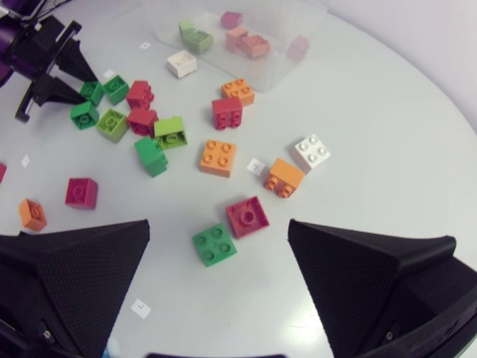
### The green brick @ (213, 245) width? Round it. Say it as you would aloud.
three centimetres

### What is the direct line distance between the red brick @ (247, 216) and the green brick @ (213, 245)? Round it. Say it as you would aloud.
four centimetres

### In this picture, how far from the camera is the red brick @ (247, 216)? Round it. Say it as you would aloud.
twenty-one centimetres

